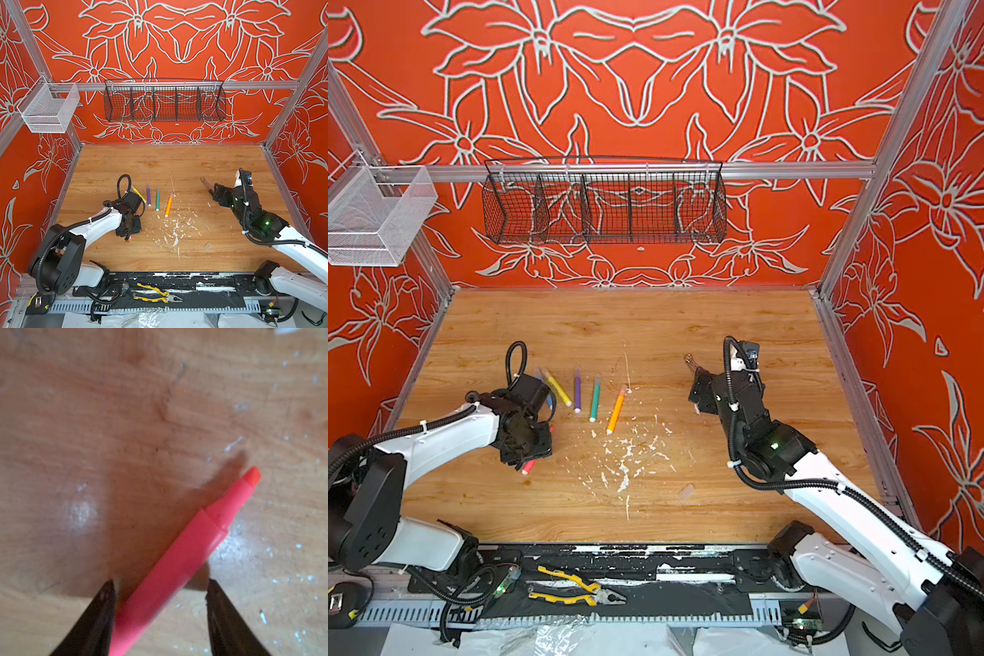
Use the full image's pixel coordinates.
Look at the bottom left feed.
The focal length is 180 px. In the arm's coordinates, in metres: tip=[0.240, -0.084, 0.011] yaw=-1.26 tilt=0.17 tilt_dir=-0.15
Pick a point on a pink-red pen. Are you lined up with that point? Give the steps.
Pink-red pen: pixel (174, 563)
Where the gripper would land: (156, 592)
Gap right in the image ≈ 0.007 m
Gap up in the image ≈ 0.022 m
Image right, in the arm's axes = (cos(yaw), sin(yaw)) = (cos(-1.26), sin(-1.26)) = (0.306, -0.952)
Image up, in the arm's axes = (-sin(yaw), cos(yaw)) = (0.952, 0.306)
Move = gap right × image right + gap up × image up = 0.007 × (0.306, -0.952) + 0.022 × (0.952, 0.306) = (0.023, 0.000) m
Target = tip + move = (0.240, -0.084) + (0.023, 0.000) = (0.263, -0.084) m
Length of the move = √(0.023² + 0.000²) = 0.023 m
Lined up (within 0.02 m)? 0.023 ≥ 0.02, so no
